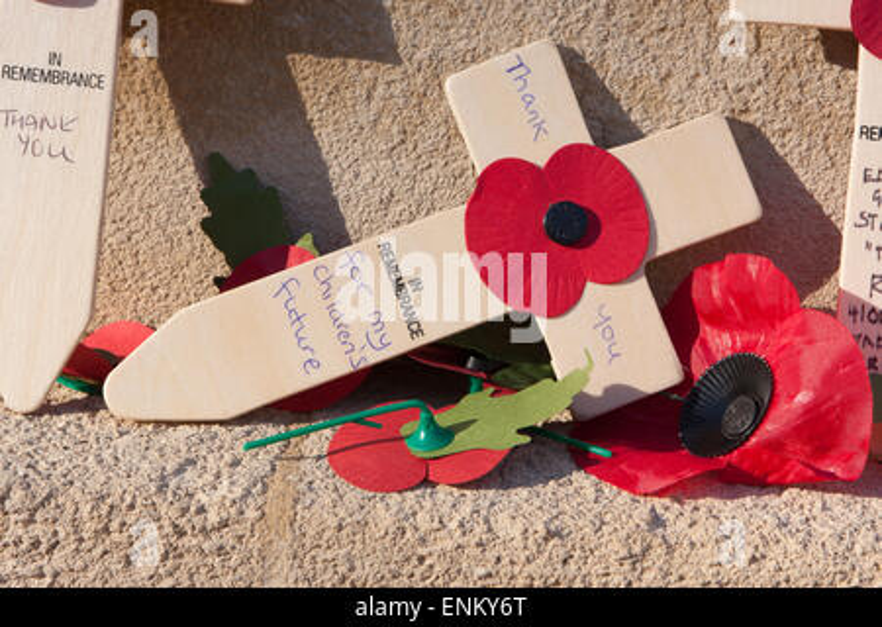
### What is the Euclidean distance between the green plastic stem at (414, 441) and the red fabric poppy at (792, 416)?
It comes to 4.1 in.

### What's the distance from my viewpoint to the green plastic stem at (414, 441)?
17.5 in.

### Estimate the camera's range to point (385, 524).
That's 16.6 in.

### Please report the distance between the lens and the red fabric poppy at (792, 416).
Roughly 17.3 in.

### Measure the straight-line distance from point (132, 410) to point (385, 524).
About 3.4 in apart.

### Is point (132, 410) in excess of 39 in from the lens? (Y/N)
N

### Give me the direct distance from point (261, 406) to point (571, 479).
3.7 in or so.

